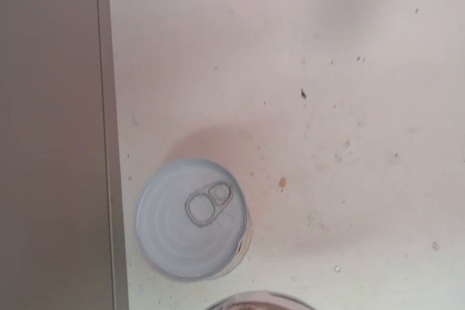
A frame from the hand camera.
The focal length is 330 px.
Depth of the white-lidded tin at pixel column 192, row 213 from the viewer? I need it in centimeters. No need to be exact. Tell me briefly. The depth of the white-lidded tin at pixel column 192, row 213 is 21 cm.
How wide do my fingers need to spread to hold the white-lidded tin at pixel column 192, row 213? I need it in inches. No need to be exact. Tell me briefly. The white-lidded tin at pixel column 192, row 213 has a width of 3 in.
